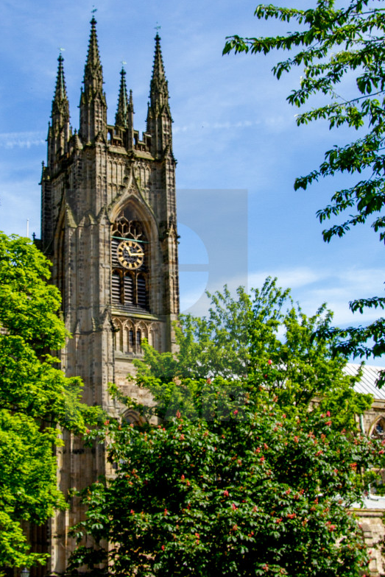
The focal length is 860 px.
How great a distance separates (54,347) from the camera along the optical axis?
857 inches

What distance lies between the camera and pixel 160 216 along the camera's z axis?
60.8 metres

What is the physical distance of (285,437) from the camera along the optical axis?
57.2ft

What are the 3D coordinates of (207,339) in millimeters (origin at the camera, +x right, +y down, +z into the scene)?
(568, 1926, 32513)

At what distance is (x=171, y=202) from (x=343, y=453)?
42.7 metres

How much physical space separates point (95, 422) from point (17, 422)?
17.1 ft

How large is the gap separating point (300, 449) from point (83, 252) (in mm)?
41128

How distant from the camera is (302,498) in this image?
1639 centimetres

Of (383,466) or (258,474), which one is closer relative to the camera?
(258,474)

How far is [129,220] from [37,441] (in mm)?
40616

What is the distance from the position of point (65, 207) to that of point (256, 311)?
30.5 meters

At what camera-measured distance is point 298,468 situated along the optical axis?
1752 centimetres

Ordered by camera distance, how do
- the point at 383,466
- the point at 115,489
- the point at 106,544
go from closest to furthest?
the point at 115,489
the point at 383,466
the point at 106,544

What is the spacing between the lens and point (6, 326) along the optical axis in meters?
20.6

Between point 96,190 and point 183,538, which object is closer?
point 183,538

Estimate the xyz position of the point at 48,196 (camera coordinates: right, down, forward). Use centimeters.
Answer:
(-1070, -683, 6328)

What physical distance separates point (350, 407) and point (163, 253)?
112 feet

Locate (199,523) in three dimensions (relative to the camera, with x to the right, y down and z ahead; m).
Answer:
(0.12, 4.24, 15.60)

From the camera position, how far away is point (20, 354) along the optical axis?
19906 millimetres

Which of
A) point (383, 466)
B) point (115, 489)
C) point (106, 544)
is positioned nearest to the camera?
point (115, 489)

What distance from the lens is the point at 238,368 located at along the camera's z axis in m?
29.8

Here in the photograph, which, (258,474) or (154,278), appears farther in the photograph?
(154,278)

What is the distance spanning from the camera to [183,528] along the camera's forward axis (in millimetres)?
15793
